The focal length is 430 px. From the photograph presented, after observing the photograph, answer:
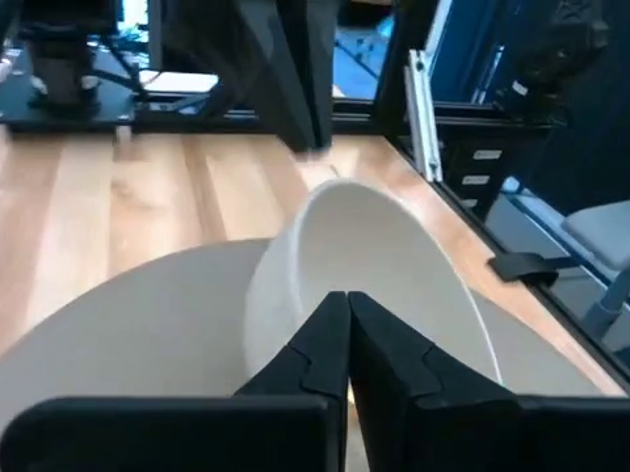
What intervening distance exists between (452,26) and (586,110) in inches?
49.88

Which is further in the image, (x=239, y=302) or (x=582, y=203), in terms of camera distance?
(x=582, y=203)

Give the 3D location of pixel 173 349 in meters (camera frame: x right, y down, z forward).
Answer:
(-0.084, 0.067, 0.250)

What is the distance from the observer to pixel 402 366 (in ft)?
0.221

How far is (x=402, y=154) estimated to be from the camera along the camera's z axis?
522 mm

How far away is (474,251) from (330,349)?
34.3 centimetres

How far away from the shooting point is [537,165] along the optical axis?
2272 millimetres

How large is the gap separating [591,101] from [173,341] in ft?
7.536

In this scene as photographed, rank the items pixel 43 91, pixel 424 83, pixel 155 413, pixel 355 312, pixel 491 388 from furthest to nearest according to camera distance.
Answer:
pixel 424 83
pixel 43 91
pixel 355 312
pixel 491 388
pixel 155 413

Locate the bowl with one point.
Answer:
(373, 264)

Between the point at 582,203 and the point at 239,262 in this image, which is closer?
the point at 239,262

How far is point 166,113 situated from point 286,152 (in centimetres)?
13.4

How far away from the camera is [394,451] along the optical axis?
6.7cm

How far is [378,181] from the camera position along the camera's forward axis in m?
0.457

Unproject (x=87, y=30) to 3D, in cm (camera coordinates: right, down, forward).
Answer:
(-21.1, -19.0, 38.9)

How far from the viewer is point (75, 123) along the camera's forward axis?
406 millimetres

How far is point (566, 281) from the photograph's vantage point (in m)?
1.829

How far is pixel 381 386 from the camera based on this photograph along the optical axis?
7.3cm
